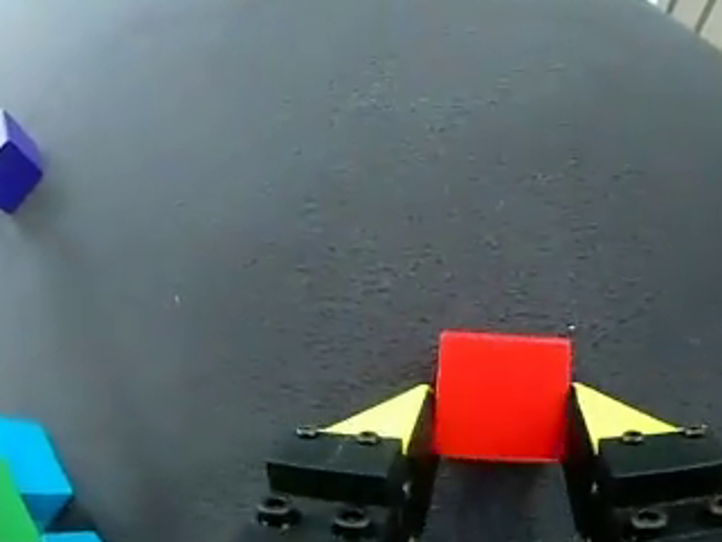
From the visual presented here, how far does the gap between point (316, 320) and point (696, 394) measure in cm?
12.1

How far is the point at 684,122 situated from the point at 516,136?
0.238 ft

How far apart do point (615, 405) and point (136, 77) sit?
243mm

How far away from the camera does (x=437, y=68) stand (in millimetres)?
177

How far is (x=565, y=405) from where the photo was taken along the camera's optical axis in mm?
96

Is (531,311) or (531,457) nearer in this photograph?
(531,457)

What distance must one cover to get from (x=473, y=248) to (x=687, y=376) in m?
0.080

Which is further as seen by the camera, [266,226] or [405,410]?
[266,226]

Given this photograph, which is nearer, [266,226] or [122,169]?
[266,226]

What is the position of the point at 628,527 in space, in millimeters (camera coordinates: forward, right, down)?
(58, 38, 42)

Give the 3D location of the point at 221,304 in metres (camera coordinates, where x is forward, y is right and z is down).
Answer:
(0.156, -0.048, 0.012)

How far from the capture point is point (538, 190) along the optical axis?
15.0 centimetres

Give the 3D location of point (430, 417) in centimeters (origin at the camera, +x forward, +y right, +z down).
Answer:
(10.5, 1.5, 3.4)

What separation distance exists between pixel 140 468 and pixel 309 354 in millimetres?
76

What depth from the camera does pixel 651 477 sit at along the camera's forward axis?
62 mm

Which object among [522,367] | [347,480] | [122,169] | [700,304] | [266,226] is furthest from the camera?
[122,169]

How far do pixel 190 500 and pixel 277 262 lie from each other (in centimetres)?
8.5

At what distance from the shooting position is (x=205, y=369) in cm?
14.9

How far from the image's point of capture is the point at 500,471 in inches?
4.81

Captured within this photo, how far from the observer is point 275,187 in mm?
168

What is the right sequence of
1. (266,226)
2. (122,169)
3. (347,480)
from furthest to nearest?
(122,169) > (266,226) > (347,480)

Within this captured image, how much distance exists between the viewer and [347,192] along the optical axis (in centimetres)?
16.2

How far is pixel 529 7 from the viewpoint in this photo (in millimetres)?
184
